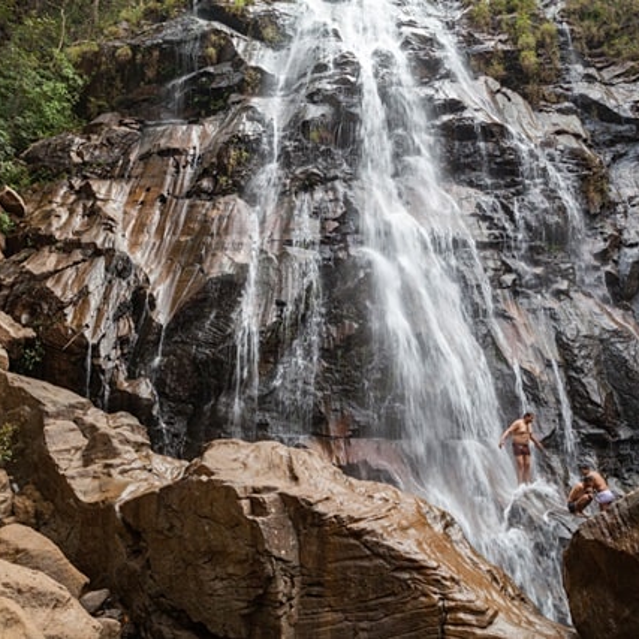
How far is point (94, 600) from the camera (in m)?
5.52
